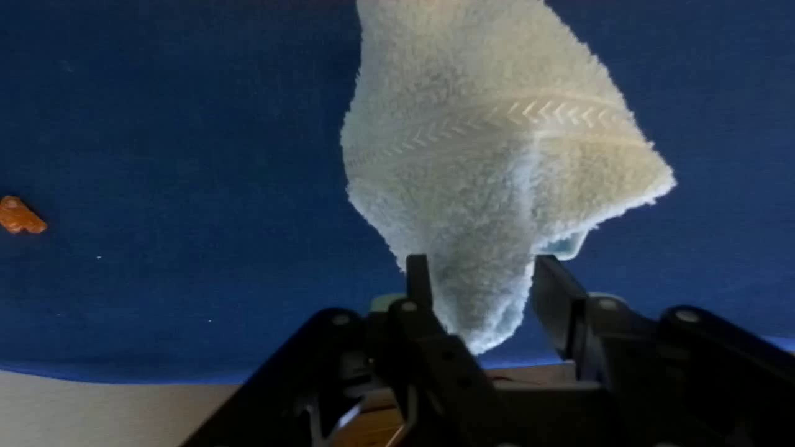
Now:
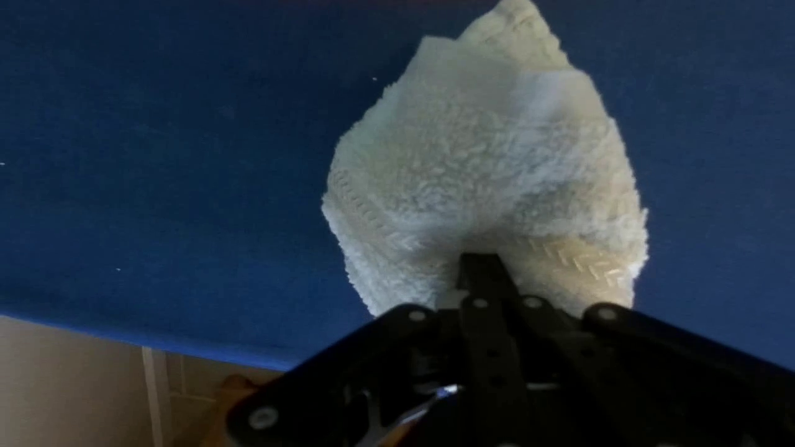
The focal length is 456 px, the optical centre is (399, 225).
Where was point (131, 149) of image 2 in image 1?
[193, 216]
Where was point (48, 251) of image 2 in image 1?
[151, 320]
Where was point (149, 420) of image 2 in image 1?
out of view
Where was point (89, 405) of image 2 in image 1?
out of view
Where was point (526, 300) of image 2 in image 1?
on the gripper
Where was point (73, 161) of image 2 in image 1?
[151, 239]
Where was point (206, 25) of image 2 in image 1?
[224, 94]
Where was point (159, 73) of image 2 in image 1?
[199, 145]
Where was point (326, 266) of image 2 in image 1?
[381, 271]
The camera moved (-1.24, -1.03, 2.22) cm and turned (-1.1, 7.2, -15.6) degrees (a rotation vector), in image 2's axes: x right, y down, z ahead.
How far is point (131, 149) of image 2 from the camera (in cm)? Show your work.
In image 1: (193, 216)
Lens distortion: small
With the camera's turn undone = (193, 216) rotated by (1.1, -7.2, 15.6) degrees = (132, 139)
Disparity in y = 139 - 149 = -10 px
Pixels from centre = 139 - 225 = -86 px
Depth = (focal length × move down - pixels from centre × move ahead) / disparity = (456 × (-1.03) - (-86) × 2.22) / (-10) = (-469.68 - (-190.92)) / (-10) = -278.76 / (-10) = 27.9 cm
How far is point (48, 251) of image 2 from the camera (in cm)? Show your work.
In image 1: (151, 320)
Lens distortion: small
With the camera's turn undone = (151, 320) rotated by (1.1, -7.2, 15.6) degrees = (55, 235)
Disparity in y = 235 - 251 = -16 px
Pixels from centre = 235 - 225 = 10 px
Depth = (focal length × move down - pixels from centre × move ahead) / disparity = (456 × (-1.03) - 10 × 2.22) / (-16) = (-469.68 - 22.2) / (-16) = -491.88 / (-16) = 30.7 cm
